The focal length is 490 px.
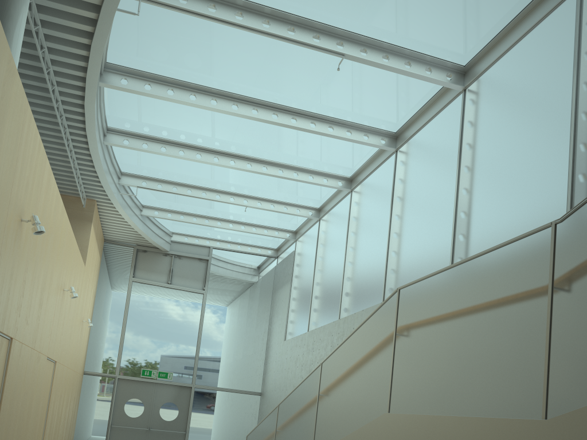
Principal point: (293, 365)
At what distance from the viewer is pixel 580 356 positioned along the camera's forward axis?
222cm

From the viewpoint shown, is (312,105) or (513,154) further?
(312,105)

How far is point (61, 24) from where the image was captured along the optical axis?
5.19 meters

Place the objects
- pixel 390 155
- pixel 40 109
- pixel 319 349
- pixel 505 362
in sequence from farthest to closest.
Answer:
pixel 319 349, pixel 390 155, pixel 40 109, pixel 505 362

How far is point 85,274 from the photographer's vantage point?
10047 millimetres

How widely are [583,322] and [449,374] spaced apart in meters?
0.99

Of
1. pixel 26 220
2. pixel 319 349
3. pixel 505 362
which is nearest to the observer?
pixel 505 362

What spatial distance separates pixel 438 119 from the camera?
22.1ft

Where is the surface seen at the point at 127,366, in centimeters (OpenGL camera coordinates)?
(-436, -2, -1279)

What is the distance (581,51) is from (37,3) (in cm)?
524

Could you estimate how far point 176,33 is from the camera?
19.0ft

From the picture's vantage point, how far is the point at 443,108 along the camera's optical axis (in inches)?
262

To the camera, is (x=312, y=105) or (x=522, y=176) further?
(x=312, y=105)

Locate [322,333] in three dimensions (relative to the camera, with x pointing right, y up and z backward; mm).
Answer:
(585, 658, -9836)

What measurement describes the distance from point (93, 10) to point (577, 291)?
17.5 ft

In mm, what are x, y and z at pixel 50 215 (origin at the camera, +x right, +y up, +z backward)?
(-2988, 1854, -5994)

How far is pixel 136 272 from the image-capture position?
42.9 ft

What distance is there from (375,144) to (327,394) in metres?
4.72

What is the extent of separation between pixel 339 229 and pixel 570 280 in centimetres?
787

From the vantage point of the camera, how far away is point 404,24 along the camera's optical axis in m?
5.49

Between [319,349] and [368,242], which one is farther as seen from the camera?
[319,349]

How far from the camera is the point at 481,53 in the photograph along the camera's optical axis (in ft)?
19.3

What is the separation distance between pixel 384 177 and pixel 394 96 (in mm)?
1483
